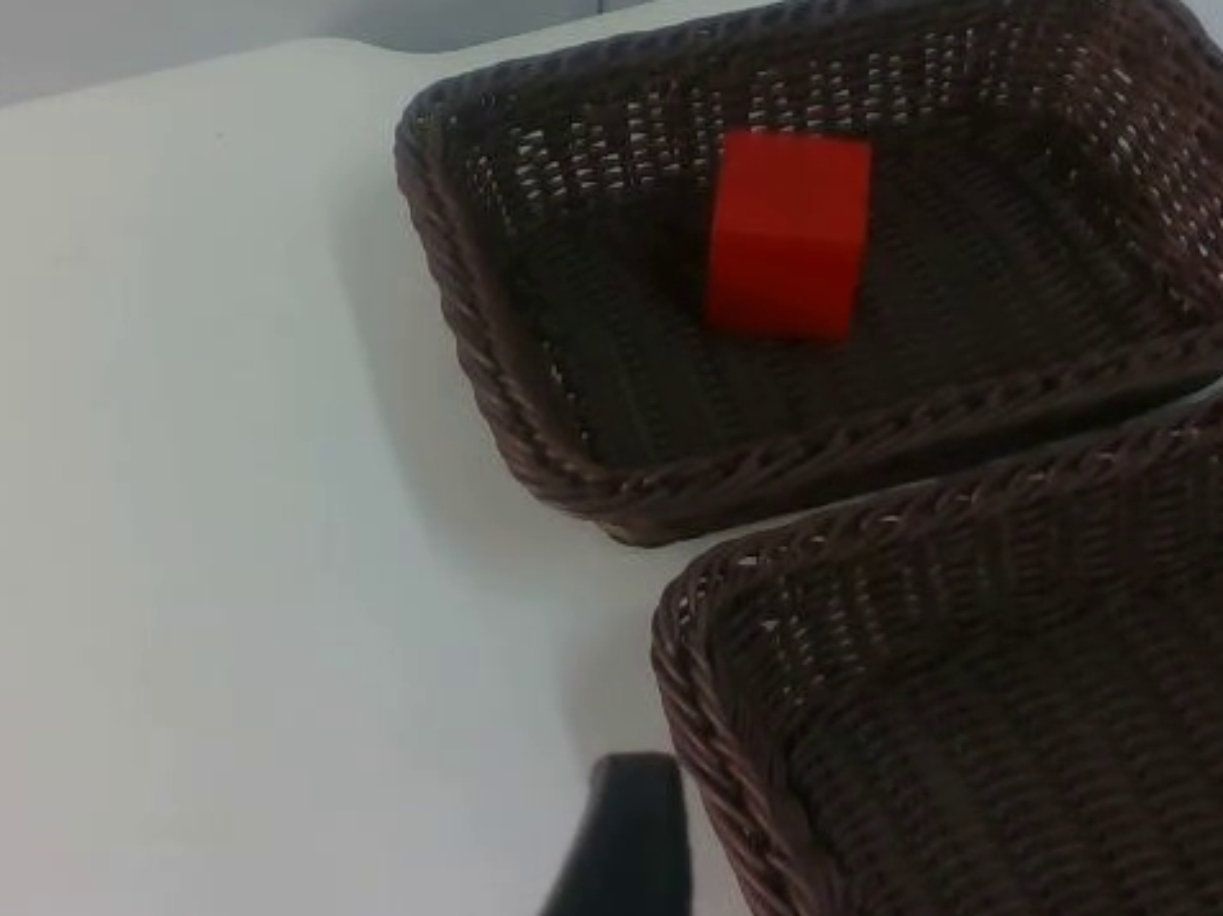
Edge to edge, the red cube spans 0.05 meters.
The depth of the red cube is 0.52 meters.
